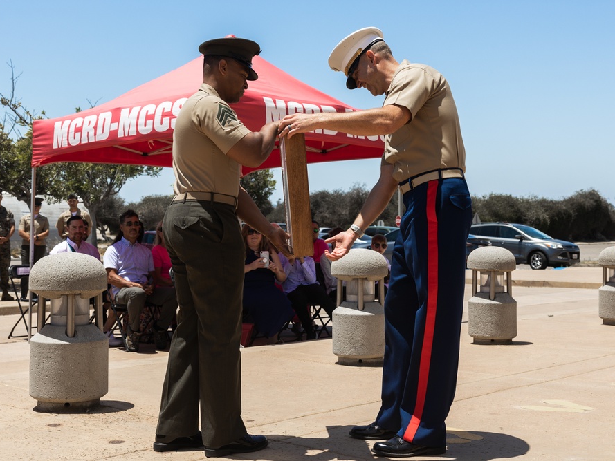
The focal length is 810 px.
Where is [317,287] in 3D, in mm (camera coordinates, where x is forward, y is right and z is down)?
(9398, 112, 666)

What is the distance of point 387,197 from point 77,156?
6726mm

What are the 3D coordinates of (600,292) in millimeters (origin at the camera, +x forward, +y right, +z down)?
(10005, 3629, 762)

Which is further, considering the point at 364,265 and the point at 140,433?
the point at 364,265

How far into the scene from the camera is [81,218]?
366 inches

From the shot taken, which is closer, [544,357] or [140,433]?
[140,433]

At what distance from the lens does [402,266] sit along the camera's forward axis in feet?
13.9

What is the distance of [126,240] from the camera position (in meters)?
8.71

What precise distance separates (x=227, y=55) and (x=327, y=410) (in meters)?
2.34

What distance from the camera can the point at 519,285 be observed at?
1912 centimetres

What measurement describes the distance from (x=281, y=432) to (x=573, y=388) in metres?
2.39

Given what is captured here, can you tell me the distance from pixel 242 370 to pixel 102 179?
78.7ft

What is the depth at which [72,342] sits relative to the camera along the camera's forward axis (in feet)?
17.0

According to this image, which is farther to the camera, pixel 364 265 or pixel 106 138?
pixel 106 138

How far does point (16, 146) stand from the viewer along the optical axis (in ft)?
82.9

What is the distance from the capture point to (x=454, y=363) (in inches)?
159

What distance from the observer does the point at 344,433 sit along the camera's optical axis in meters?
4.49

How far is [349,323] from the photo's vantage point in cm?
703

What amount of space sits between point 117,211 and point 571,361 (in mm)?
55085

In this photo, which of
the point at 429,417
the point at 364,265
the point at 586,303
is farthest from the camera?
the point at 586,303

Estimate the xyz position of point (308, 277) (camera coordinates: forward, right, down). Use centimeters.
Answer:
(942, 2, 55)

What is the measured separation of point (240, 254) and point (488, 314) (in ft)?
15.5

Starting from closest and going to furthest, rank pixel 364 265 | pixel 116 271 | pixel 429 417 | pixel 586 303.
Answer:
1. pixel 429 417
2. pixel 364 265
3. pixel 116 271
4. pixel 586 303
